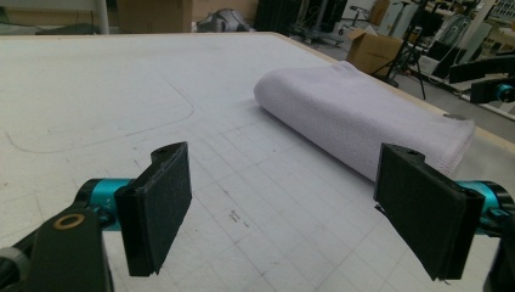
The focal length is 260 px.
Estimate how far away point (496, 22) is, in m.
2.74
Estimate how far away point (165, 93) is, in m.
0.28
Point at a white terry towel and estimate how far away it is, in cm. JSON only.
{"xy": [345, 112], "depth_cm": 23.6}
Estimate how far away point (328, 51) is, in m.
2.99
